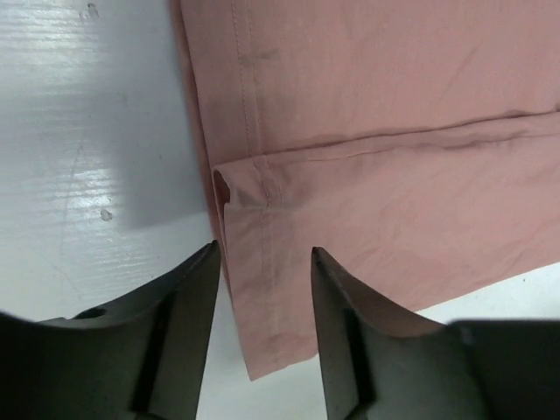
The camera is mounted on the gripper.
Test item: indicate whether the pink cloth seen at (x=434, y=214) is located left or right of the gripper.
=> The answer is right.
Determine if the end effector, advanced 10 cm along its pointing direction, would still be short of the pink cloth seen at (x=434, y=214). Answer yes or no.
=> No
